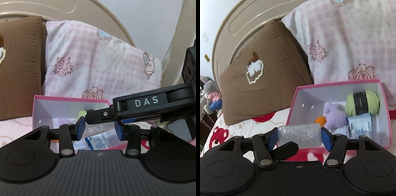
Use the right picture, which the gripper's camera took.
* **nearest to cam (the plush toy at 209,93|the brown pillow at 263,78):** the brown pillow
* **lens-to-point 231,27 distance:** 17 inches
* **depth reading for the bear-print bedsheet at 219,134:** 23 inches
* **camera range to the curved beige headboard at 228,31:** 17 inches
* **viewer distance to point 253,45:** 16 inches
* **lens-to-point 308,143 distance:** 5 inches
